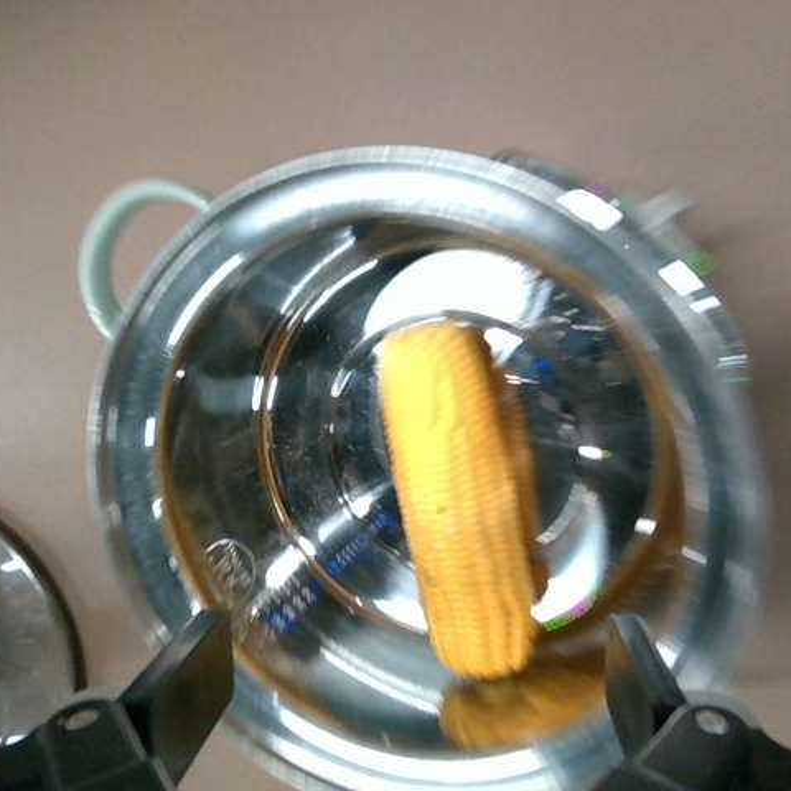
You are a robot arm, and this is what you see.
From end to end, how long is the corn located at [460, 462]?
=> 13.2 cm
